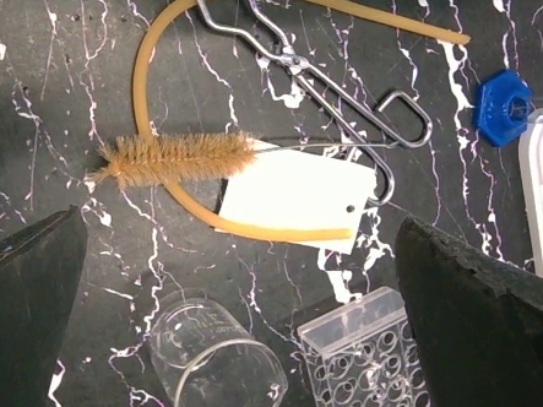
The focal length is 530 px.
[request] How far laterally do the gripper fingers have to travel to be aligned with the bristle brush at 177,156?
Options: left by 34 millimetres | right by 34 millimetres
[reply] left by 34 millimetres
[request] How far into the scene is the bristle brush at 177,156, counting from the camera?
Options: 64 millimetres | 284 millimetres | 135 millimetres
[reply] 284 millimetres
[request] The tan-looped tag at 299,196 vs. the blue-footed cylinder at 506,107 — which is nearer the gripper?
Options: the tan-looped tag | the blue-footed cylinder
[reply] the tan-looped tag
